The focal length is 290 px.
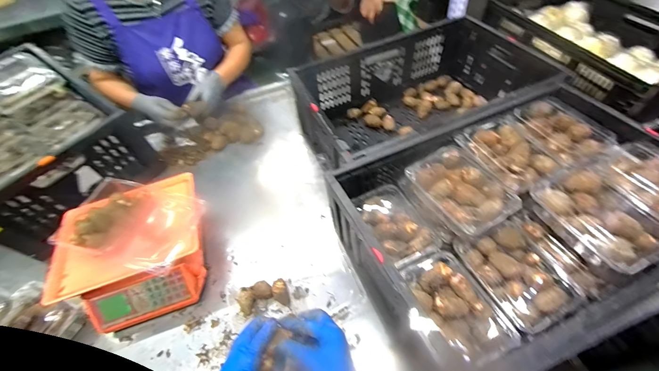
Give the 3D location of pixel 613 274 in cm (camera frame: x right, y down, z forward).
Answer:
(44.2, 13.9, 45.7)

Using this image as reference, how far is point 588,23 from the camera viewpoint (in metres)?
0.956

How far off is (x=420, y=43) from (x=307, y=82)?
1.188ft

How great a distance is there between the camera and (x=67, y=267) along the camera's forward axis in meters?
0.578

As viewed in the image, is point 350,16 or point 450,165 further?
point 350,16

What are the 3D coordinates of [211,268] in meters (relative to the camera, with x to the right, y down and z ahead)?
(-0.281, 0.198, 0.700)

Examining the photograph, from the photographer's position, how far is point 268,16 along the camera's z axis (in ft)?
7.743

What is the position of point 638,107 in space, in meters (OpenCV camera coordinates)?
(0.727, -0.183, 0.688)

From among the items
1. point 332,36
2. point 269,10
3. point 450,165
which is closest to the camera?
point 450,165

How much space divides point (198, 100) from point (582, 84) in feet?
3.459

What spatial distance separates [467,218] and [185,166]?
2.579 feet

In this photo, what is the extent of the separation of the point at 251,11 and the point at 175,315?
7.807ft

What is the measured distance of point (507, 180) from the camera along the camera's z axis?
53.6 cm

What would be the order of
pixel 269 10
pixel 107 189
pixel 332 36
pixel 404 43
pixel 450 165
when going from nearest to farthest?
1. pixel 450 165
2. pixel 107 189
3. pixel 404 43
4. pixel 269 10
5. pixel 332 36

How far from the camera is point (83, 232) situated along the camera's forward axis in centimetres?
58.0

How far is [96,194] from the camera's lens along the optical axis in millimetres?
663

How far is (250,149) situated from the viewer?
919mm

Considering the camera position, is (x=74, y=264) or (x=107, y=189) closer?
(x=74, y=264)

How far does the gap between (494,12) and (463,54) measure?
266mm

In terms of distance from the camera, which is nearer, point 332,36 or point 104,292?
point 104,292

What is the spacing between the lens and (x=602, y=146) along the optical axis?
0.556 m

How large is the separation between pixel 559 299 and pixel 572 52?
29.47 inches

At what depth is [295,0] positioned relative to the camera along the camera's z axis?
7.869 ft
